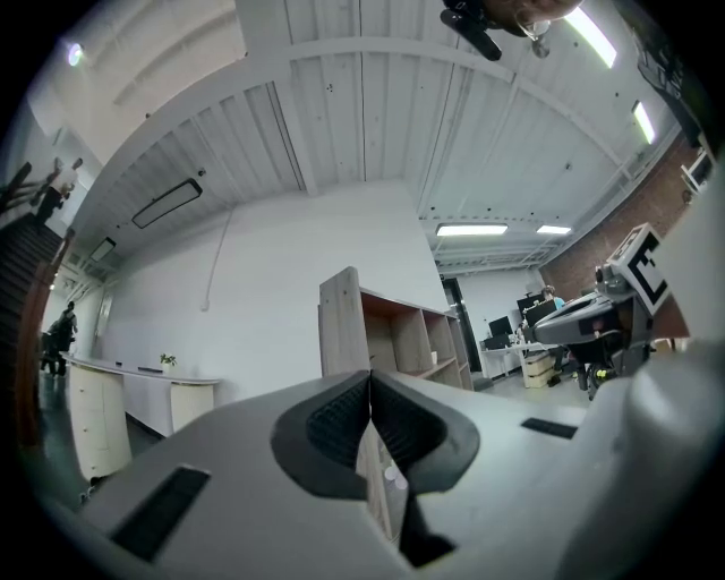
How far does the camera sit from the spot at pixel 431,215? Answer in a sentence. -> The camera is separated from the spot at pixel 431,215 by 229 centimeters.
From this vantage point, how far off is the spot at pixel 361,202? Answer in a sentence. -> The distance between the lens and the spot at pixel 361,202 is 154 centimeters.
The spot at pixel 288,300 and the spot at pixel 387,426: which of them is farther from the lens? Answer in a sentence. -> When the spot at pixel 288,300 and the spot at pixel 387,426 are compared by camera distance, the farther is the spot at pixel 288,300.
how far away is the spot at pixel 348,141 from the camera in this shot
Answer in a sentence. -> From the look of it, the spot at pixel 348,141 is 127 centimeters from the camera.
